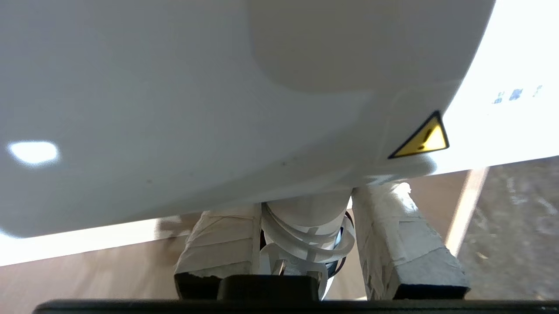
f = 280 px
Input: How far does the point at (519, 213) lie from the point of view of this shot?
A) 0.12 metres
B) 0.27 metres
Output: B)
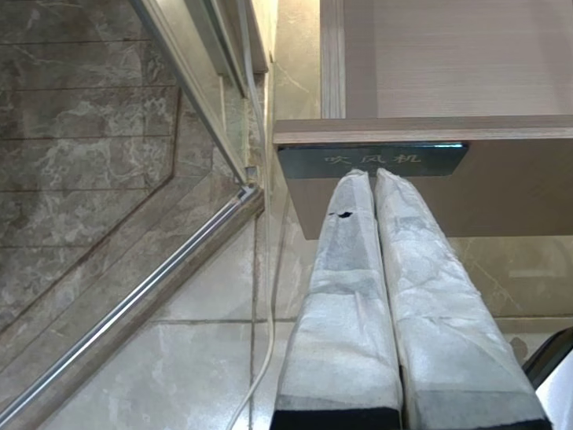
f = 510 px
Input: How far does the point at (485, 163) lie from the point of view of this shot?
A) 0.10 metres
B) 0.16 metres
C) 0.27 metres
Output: C)
